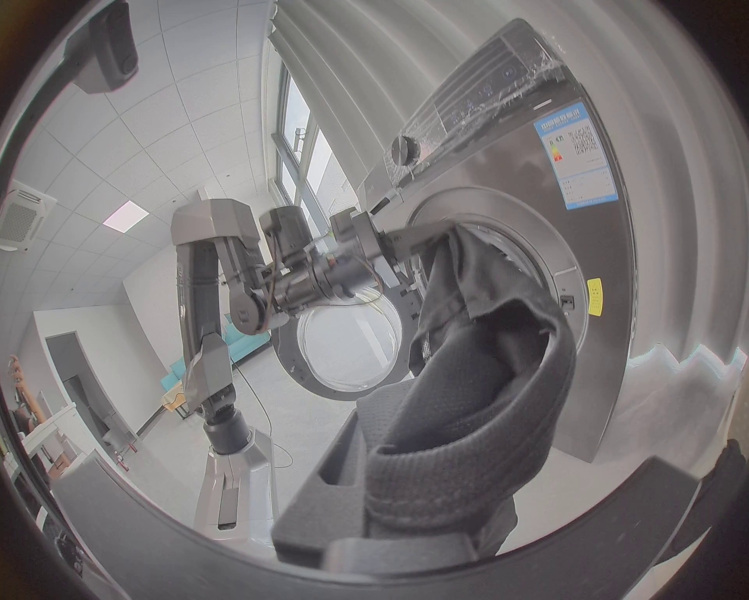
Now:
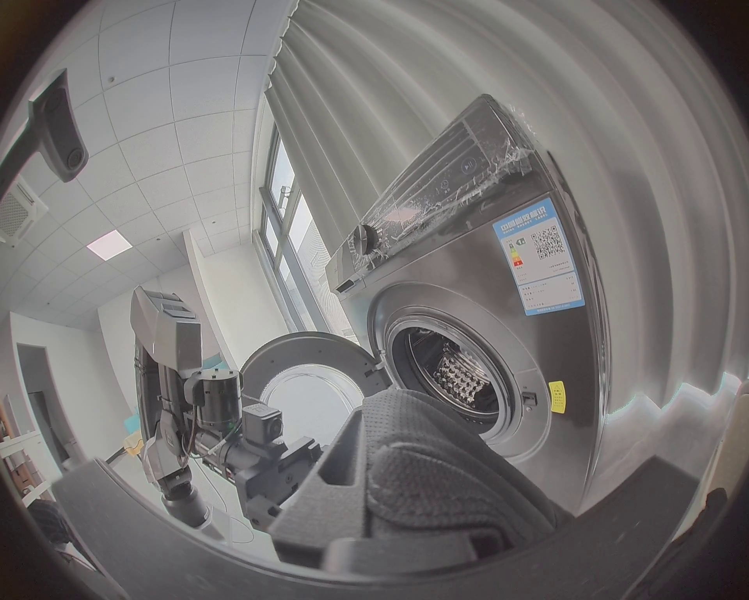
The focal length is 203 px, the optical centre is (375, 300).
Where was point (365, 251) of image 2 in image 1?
[405, 162]
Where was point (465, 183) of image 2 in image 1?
[507, 86]
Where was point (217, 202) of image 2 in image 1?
[229, 155]
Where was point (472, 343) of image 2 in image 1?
[512, 245]
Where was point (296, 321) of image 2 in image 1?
hidden
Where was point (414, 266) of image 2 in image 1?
[457, 170]
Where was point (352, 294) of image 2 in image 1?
[387, 213]
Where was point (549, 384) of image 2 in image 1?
[588, 283]
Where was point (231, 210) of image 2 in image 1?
[244, 161]
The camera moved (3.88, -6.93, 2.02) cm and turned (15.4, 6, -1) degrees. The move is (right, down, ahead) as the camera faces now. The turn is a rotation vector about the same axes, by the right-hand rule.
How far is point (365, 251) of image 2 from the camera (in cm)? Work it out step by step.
Same point in image 1: (405, 162)
Lens distortion: too large to triangulate
Depth ≈ 36.7 cm
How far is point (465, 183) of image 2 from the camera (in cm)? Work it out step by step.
Same point in image 1: (507, 86)
Lens distortion: too large to triangulate
Depth ≈ 18.7 cm
